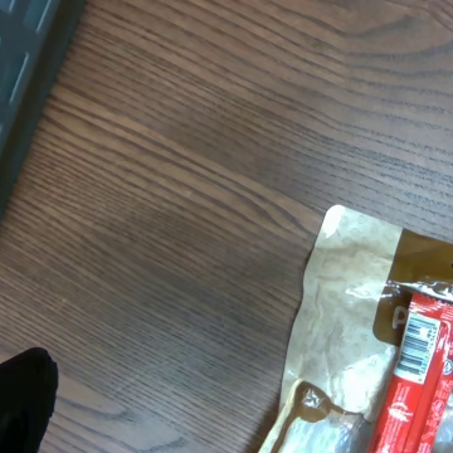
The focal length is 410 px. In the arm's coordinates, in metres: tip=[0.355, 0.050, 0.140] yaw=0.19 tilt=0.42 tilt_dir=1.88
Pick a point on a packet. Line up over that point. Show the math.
Packet: pixel (378, 263)
Going straight down, the gripper lands at: (277, 275)
Error right in the picture ≈ 0.058 m
Error up in the picture ≈ 0.008 m
Picture right, in the arm's axes = (cos(yaw), sin(yaw)) = (cos(0.19), sin(0.19)) = (0.982, 0.189)
Picture up, in the arm's axes = (-sin(yaw), cos(yaw)) = (-0.189, 0.982)
Move = error right · picture right + error up · picture up = 0.058 · (0.982, 0.189) + 0.008 · (-0.189, 0.982) = (0.055, 0.019) m
Target = tip + move = (0.355, 0.050) + (0.055, 0.019) = (0.410, 0.069) m
Distance to move = √(0.055² + 0.019²) = 0.058 m
Lined up already (within 0.02 m)? 0.058 ≥ 0.02, so no
